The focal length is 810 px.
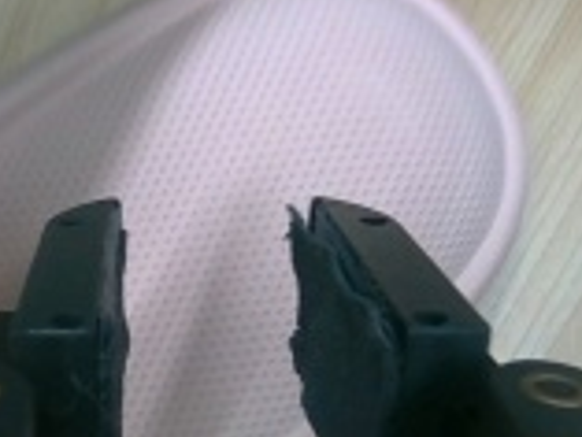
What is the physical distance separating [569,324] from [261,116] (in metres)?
0.078

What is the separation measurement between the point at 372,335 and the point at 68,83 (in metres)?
0.097

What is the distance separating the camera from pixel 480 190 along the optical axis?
0.176 m

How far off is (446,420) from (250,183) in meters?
0.087

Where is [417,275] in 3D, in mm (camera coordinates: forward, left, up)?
(96, -14, -7)

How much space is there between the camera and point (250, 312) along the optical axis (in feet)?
0.525

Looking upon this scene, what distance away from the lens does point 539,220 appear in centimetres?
18.5

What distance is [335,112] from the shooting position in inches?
6.71

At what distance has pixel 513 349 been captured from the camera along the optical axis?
0.175m

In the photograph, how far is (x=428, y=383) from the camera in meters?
0.084

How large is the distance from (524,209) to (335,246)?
8.8cm

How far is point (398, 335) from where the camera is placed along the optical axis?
0.282ft

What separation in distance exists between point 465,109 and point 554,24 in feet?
0.123

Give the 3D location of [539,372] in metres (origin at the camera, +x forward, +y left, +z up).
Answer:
(0.084, -0.024, -0.016)

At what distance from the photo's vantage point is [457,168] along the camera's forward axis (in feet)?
0.574

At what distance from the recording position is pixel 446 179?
17.4cm

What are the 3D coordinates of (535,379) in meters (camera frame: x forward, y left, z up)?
(0.083, -0.024, -0.016)

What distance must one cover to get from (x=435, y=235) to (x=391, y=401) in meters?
0.089
